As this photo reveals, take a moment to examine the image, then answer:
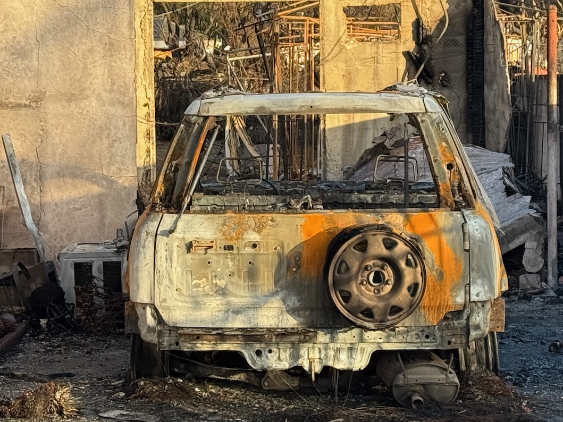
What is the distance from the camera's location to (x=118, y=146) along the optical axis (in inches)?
442

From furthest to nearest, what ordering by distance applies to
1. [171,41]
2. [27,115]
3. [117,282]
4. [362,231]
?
[171,41] → [27,115] → [117,282] → [362,231]

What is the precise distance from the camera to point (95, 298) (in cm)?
828

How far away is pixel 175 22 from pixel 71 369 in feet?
47.9

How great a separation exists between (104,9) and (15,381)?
18.3ft

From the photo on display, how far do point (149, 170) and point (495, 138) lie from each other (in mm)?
3931

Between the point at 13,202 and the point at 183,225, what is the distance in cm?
608

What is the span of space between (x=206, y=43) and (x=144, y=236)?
1675 cm

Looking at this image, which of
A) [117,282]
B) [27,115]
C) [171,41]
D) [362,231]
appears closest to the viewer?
[362,231]

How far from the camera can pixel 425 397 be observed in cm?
559

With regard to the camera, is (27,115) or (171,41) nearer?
(27,115)

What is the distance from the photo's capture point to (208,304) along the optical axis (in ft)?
17.7

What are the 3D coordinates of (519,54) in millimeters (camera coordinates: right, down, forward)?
(4782, -3149, 20296)

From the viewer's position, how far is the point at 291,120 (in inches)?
431

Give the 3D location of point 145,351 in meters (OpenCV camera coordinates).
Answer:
(-0.79, 0.82, 5.99)

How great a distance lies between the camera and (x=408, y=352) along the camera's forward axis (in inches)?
225

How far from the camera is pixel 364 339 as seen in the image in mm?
5387

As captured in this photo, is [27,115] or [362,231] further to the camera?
[27,115]

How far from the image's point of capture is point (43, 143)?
11103 mm

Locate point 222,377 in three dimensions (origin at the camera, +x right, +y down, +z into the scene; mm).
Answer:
(-341, 961, 5950)

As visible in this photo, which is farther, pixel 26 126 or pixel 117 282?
pixel 26 126

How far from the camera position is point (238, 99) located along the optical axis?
578 cm

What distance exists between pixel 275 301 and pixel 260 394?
3.00 feet
